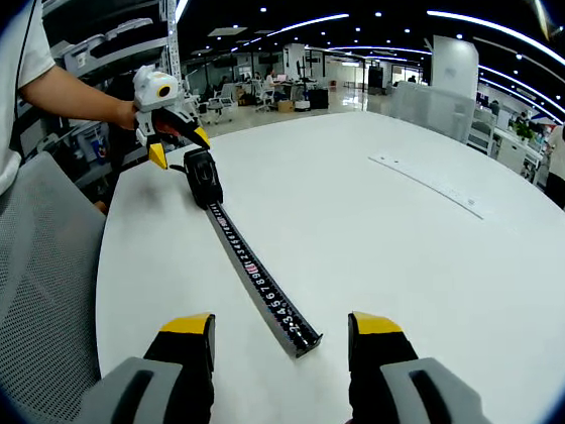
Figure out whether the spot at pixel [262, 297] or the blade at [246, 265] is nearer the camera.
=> That's the spot at pixel [262, 297].
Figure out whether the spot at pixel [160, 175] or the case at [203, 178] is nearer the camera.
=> That's the case at [203, 178].
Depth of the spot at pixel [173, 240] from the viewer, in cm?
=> Around 27.2 centimetres.
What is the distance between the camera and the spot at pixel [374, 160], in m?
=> Its depth is about 0.462 metres.
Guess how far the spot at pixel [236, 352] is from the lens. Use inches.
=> Depth: 6.0 inches.
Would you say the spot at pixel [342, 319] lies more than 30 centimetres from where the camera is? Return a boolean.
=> False
